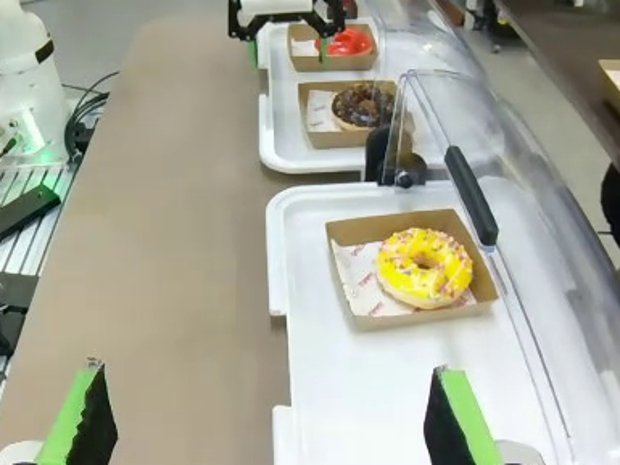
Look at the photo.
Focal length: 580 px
Q1. Need depth of the spot at pixel [44, 7] from the camera.
(a) 80.9 cm
(b) 210.4 cm
(c) 339.2 cm
(d) 130.5 cm
A1. (c) 339.2 cm

Q2. I'd like the distance from the camera to the spot at pixel [28, 221].
(a) 145.7 cm
(b) 87.1 cm
A2. (b) 87.1 cm

Q3. what depth is the spot at pixel [464, 13] at
(a) 319.9 cm
(b) 624.5 cm
(c) 163.9 cm
(d) 83.9 cm
A3. (a) 319.9 cm

Q4. So how far away from us is the spot at pixel [224, 232] in this picture?
(a) 64.0 cm
(b) 39.6 cm
A4. (a) 64.0 cm

Q5. Distance, the spot at pixel [477, 296] to the spot at pixel [464, 13]?
(a) 142.0 cm
(b) 307.2 cm
A5. (b) 307.2 cm

Q6. distance from the spot at pixel [390, 209] to the spot at pixel [224, 232]?
(a) 18.5 cm
(b) 12.6 cm
(c) 8.6 cm
A6. (a) 18.5 cm

Q7. What's the camera's distance to the spot at pixel [516, 205]?
(a) 394.9 cm
(b) 40.1 cm
(c) 86.0 cm
(d) 184.2 cm
A7. (b) 40.1 cm

Q8. Looking at this photo, what's the depth of the spot at pixel [390, 209]?
(a) 63.9 cm
(b) 34.9 cm
A8. (a) 63.9 cm

